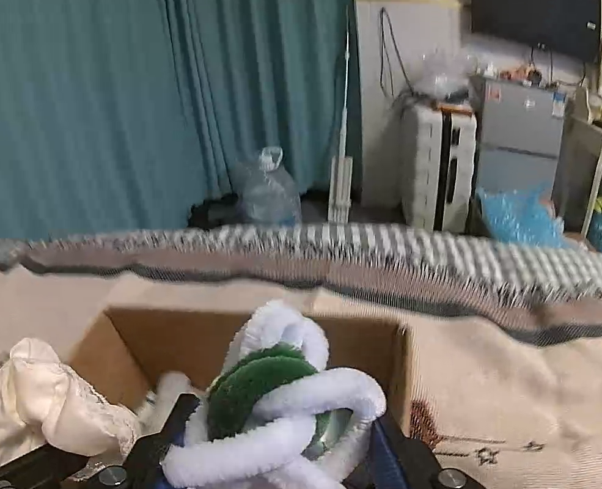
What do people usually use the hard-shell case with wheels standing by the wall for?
A suitcase is normally used for carrying clothes and belongings when travelling.
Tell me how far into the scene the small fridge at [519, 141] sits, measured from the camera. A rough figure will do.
~1353 mm.
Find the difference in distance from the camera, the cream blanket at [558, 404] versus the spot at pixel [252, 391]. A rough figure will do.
~154 mm.
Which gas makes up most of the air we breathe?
Nitrogen.
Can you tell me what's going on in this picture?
A gripper is holding a fuzzy white and green item over a cardboard box on a fringed blanket, with curtains and household things in the background.
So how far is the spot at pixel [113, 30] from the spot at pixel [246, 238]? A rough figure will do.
~1331 mm.
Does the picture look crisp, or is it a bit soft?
A bit soft and blurry.
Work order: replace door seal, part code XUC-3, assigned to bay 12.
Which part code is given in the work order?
The part code is XUC-3.
